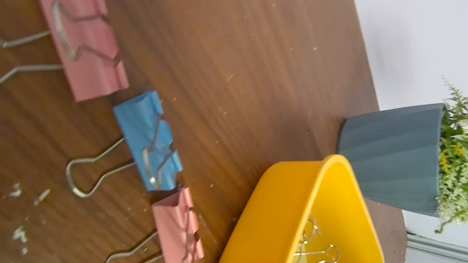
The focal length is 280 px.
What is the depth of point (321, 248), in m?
0.356
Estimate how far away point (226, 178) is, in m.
0.233
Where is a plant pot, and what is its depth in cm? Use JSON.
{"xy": [388, 141], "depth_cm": 34.8}
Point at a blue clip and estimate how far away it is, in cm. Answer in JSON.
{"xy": [146, 130], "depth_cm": 15.9}
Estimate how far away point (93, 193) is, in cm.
15.5
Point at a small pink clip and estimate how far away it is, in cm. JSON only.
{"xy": [72, 2], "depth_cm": 13.0}
